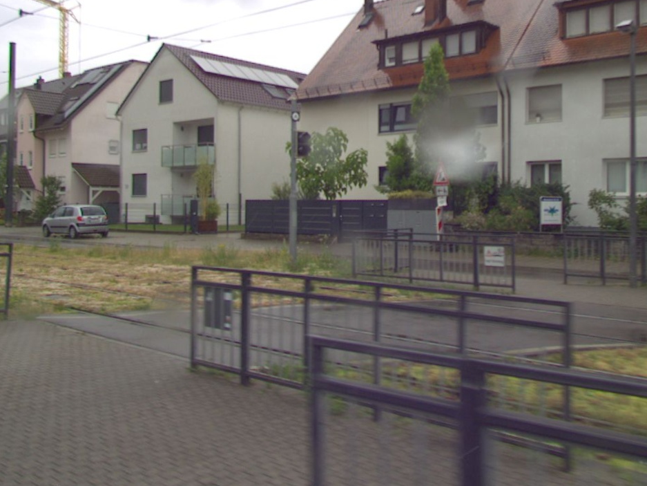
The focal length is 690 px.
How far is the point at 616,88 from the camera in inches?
921

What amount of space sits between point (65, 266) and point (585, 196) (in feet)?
56.5

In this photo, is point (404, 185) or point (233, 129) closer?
point (404, 185)

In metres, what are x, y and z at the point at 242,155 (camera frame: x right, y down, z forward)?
(-4.75, -5.03, 40.56)

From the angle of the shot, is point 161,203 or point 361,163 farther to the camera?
point 161,203

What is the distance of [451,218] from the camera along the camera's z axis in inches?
903

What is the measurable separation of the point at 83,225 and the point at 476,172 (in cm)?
1747

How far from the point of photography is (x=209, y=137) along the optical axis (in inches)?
1644

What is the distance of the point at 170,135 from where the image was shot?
4209 centimetres

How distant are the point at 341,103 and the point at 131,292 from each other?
844 inches

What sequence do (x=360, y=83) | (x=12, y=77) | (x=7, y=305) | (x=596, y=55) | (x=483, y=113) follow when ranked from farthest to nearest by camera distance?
(x=12, y=77) > (x=360, y=83) > (x=483, y=113) > (x=596, y=55) > (x=7, y=305)

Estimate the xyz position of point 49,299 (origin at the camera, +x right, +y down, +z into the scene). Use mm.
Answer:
(-4370, 861, 11291)

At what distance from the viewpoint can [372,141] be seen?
101 ft

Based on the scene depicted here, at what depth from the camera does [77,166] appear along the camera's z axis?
50016 millimetres

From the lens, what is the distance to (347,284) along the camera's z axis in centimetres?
1327

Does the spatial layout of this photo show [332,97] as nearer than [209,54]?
Yes

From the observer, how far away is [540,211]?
22.8m

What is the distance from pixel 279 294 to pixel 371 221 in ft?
46.0

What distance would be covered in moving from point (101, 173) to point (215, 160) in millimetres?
14988

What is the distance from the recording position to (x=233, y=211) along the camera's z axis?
40234 millimetres

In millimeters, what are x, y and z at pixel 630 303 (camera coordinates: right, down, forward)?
(4655, 877, 10365)

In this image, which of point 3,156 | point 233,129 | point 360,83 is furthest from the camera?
point 3,156

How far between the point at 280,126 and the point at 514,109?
64.8ft
